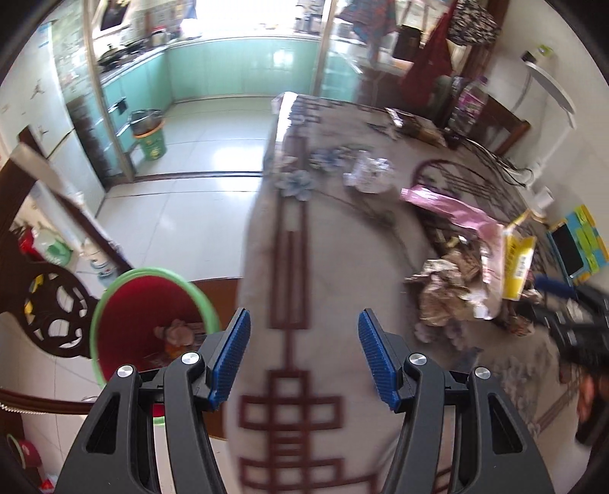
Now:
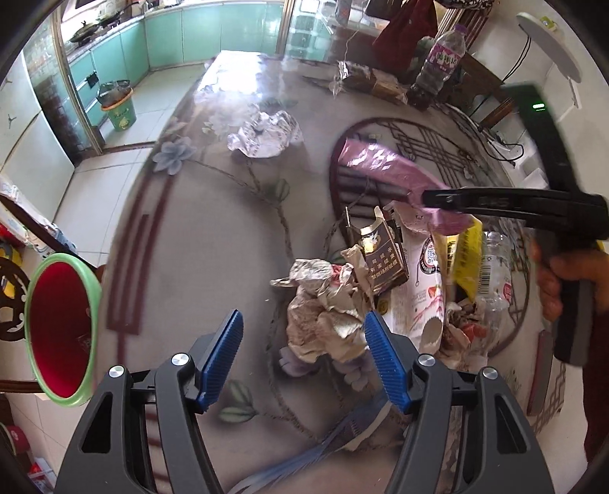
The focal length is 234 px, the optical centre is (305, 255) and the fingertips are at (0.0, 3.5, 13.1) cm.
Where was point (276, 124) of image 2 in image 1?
[385, 169]
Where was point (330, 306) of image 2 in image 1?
[457, 284]
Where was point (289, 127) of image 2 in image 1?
[391, 172]
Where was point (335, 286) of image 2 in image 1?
[457, 273]
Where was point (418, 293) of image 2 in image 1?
[490, 284]
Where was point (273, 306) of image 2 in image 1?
[406, 296]
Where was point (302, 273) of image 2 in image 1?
[435, 267]
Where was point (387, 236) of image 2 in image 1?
[464, 250]
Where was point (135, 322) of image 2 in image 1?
[304, 320]
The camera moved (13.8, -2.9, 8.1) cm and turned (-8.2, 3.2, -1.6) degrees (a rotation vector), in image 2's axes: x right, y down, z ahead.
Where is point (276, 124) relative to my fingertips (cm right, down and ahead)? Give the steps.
In image 1: (385, 169)
Lens distortion: too large to triangulate
Depth by eye: about 22.3 cm
Right of the camera: about -3.1 cm
Down from the camera: about -14.2 cm
From the fingertips = (right, down, depth) - fingertips = (-3.1, -14.2, 22.3) - (0.0, 3.5, 13.1) = (-3.1, -17.7, 9.2) cm
If I closed now, would that point be between the fingertips? no
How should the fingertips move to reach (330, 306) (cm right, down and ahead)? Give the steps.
In image 1: (457, 284)
Lens distortion: too large to triangulate
Depth by eye: about 15.1 cm
Right of the camera = (x - centre x) * depth / focal length = (330 - 305) * 15.1 / 234 = 1.6 cm
Down from the camera = (y - centre y) * depth / focal length = (306 - 255) * 15.1 / 234 = 3.3 cm
From the fingertips = (right, down, depth) - fingertips = (1.6, 3.3, 15.1) - (0.0, 3.5, 13.1) = (1.6, -0.2, 2.0) cm
If I closed now, would that point be between the fingertips? no
